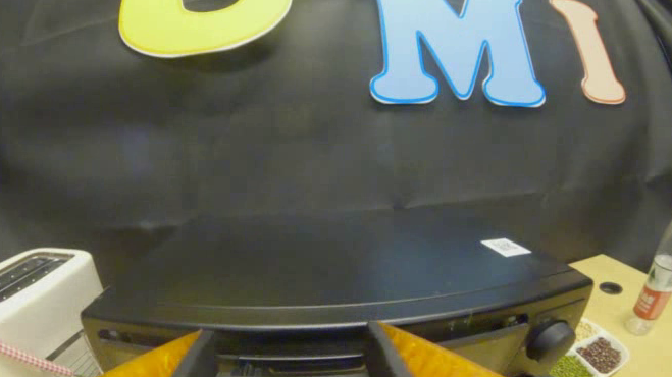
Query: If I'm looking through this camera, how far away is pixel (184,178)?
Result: ~452 mm
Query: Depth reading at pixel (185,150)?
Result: ~447 mm
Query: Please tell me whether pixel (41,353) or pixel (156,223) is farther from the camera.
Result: Pixel (156,223)
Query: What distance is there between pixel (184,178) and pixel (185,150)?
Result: ~50 mm
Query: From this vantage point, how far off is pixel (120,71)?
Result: ~410 mm
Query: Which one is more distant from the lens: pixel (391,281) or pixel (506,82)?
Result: Pixel (506,82)
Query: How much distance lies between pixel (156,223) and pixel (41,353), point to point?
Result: ~307 mm
